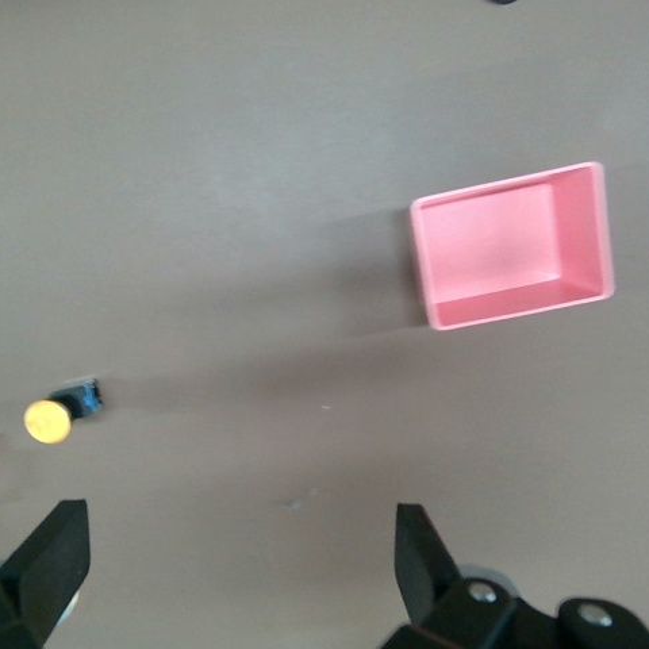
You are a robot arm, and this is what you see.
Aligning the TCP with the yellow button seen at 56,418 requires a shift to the left.
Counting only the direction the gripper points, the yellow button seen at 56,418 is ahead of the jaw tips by 11 in.
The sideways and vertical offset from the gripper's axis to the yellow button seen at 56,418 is 7 in left and 2 in down.
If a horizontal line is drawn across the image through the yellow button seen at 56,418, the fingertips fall below it.
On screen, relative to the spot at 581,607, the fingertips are higher.
